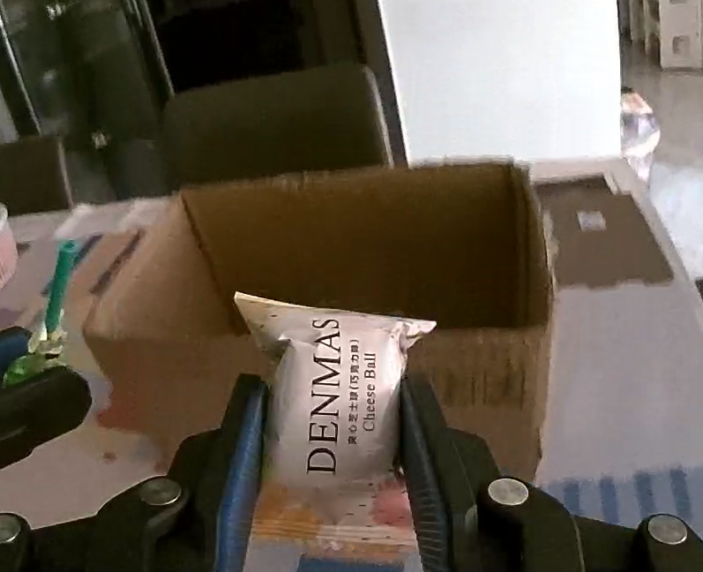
Could you figure out which of the point at 623,184 and the point at 603,555 is farther away?
Answer: The point at 623,184.
What distance separates the point at 628,172 from the camera (cm)?
Answer: 57.3 centimeters.
camera to the point at 567,51 distance pls
[cm]
Answer: 120.3 centimeters.
What depth would a depth sensor at the camera report for the point at 477,130 (cm)?
Answer: 138.5 centimeters.
Less than 57 centimeters from the camera: is that where the point at 10,184 is?
Answer: No.
Determine whether the point at 657,409 is located at a distance greater than 70 centimeters from the camera.
Answer: No.
